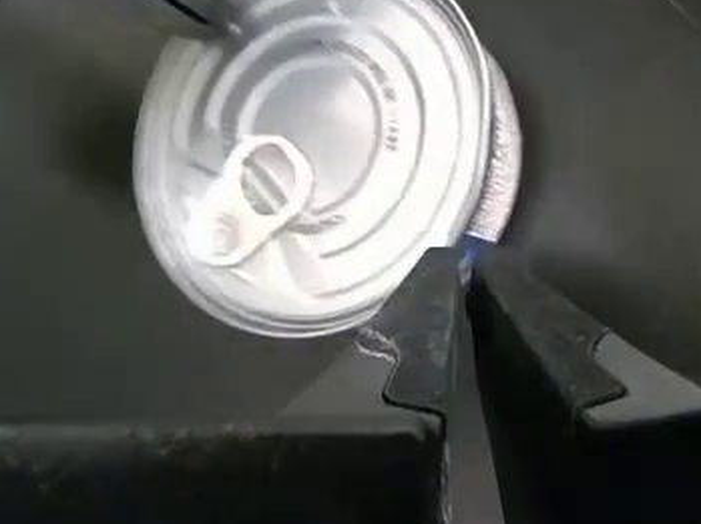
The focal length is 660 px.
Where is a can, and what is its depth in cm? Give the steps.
Pixel: (316, 133)
Opposite edges: (164, 264), (459, 10)
Apparent size = √((459 - 164)² + (264 - 10)²) = 389 px
Real size ≈ 8.2 cm
Depth = focal length × real size / apparent size = 660 × 8.2 / 389 = 13.9 cm
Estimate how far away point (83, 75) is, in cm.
21.0
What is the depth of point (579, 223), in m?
0.15
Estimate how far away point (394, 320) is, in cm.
7.8
